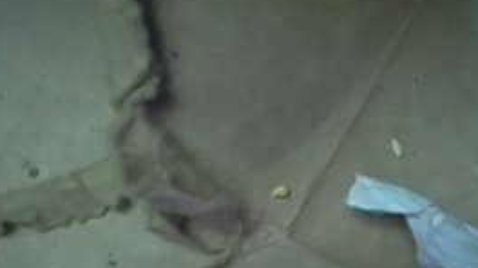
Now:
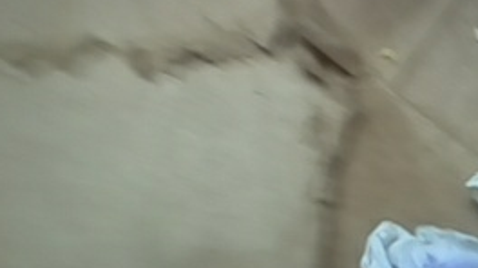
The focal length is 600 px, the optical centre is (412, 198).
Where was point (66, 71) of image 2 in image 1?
out of view
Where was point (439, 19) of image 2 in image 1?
[345, 133]
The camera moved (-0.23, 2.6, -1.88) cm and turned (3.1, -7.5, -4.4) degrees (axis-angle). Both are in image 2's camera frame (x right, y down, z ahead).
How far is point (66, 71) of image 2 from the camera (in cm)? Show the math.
In image 1: out of view, so can't triangulate
Depth by eye: about 9.1 cm
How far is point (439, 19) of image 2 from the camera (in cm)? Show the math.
In image 1: (345, 133)
Lens distortion: small
With the camera's turn undone = (345, 133) rotated by (-3.1, 7.5, 4.4) degrees = (428, 164)
Disparity in y = 164 - 19 = 145 px
Pixels from centre = 164 - 198 = -34 px
Depth = (focal length * move down - pixels from centre * move ahead) / disparity = (600 * 2.6 - (-34) * (-1.88)) / 145 = (1560 - 63.92) / 145 = 1496.08 / 145 = 10.3 cm
